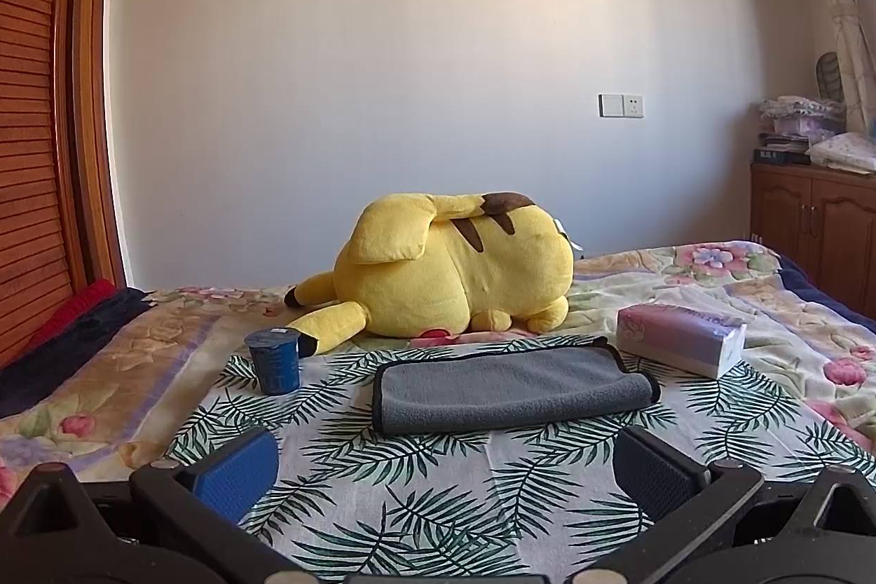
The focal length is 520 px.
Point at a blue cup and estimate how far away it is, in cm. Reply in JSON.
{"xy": [275, 355], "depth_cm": 57.1}
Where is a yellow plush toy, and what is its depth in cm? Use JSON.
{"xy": [422, 263], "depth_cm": 77.9}
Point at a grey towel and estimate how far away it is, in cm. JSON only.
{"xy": [558, 383], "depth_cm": 56.1}
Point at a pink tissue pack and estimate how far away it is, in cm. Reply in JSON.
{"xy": [695, 342], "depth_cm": 57.1}
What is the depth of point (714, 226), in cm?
186.0
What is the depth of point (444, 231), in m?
0.816
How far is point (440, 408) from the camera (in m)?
0.499
